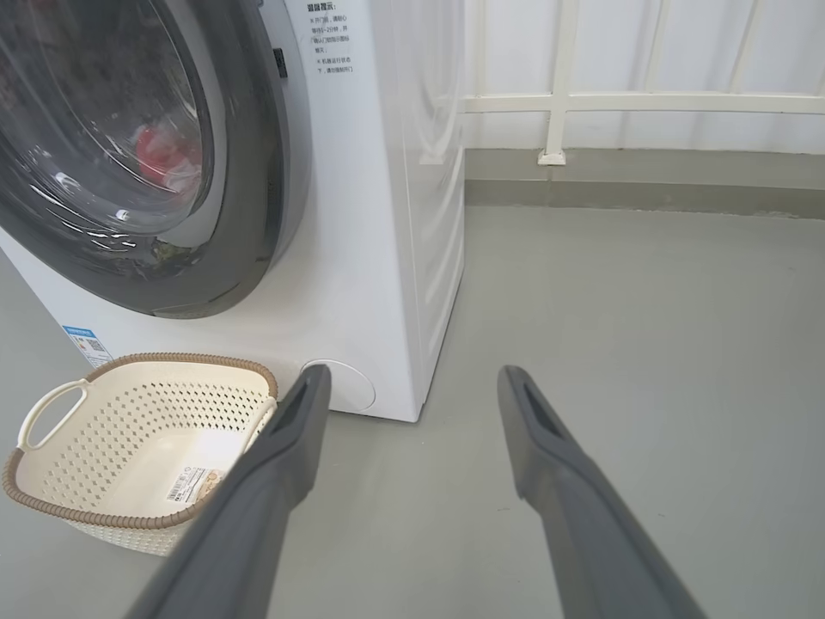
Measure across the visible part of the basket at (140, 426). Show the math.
Physical size ≈ 23.1 cm
Edge pixels: (69, 522), (195, 354)
Size in the image = √((195 - 69)² + (522 - 354)²) = 210 px
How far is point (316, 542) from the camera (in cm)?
48.0
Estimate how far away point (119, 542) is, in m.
0.427
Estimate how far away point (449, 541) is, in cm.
46.5
